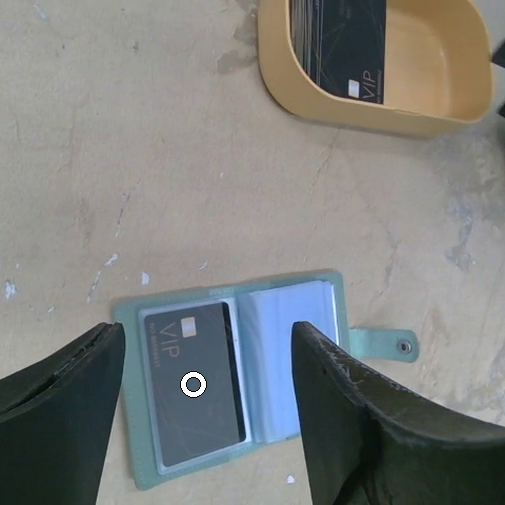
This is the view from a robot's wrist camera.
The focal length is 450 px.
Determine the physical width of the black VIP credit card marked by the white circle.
around 5.3 cm

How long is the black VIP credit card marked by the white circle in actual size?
around 8.6 cm

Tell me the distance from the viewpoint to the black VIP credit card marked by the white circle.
around 26.2 cm

